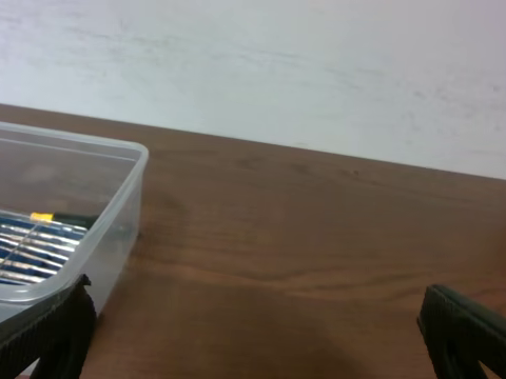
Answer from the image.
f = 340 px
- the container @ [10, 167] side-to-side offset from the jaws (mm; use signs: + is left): +236
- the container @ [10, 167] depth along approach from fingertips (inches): 9.1
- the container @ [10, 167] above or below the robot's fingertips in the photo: above
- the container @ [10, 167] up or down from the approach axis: down
